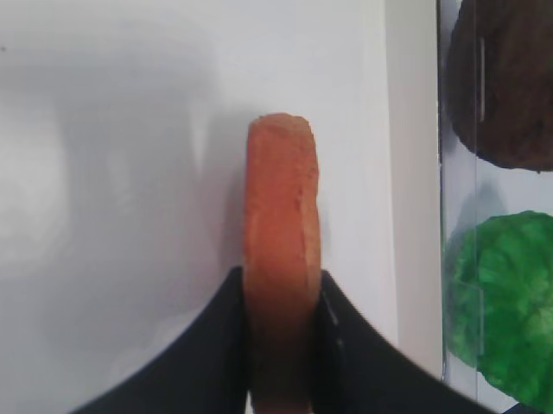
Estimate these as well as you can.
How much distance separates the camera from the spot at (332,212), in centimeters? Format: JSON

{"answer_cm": 20.4}

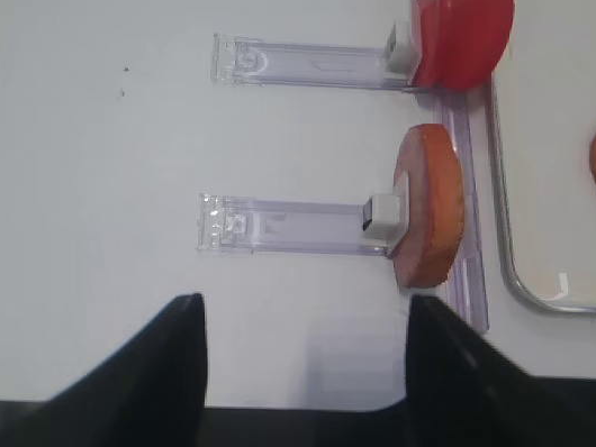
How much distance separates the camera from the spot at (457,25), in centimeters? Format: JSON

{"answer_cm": 34.1}

